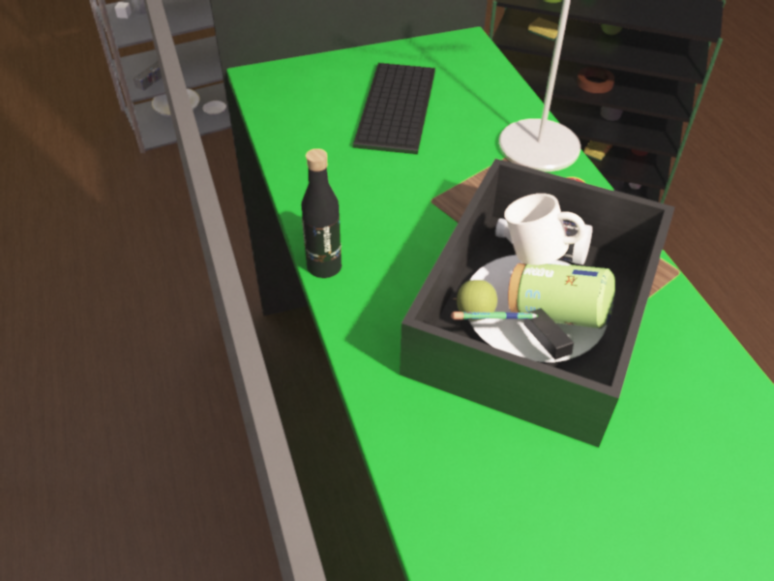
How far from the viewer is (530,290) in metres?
1.14

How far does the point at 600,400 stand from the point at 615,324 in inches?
9.79

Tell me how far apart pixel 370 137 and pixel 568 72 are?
1236 millimetres

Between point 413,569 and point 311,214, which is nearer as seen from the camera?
point 413,569

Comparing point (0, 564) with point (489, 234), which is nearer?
point (489, 234)

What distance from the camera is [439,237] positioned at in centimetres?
134.1

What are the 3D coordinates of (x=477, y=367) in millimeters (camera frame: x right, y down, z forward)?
(123, 105, 1046)

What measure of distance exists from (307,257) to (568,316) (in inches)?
16.82

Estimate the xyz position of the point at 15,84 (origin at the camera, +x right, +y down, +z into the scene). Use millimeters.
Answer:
(-1520, -842, 3143)

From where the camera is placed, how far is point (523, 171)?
1.27m

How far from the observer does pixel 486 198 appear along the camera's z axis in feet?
4.15

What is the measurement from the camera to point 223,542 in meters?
1.83

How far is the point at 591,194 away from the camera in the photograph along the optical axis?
4.098ft

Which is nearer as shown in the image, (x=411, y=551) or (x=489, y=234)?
(x=411, y=551)

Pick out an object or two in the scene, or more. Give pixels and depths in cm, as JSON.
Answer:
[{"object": "pen", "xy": [491, 316], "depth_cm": 107.7}, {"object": "jar", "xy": [563, 292], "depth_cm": 111.7}]

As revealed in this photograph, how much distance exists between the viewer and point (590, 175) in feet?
4.79

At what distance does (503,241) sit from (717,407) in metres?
0.43

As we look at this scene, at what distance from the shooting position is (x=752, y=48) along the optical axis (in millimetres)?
3386
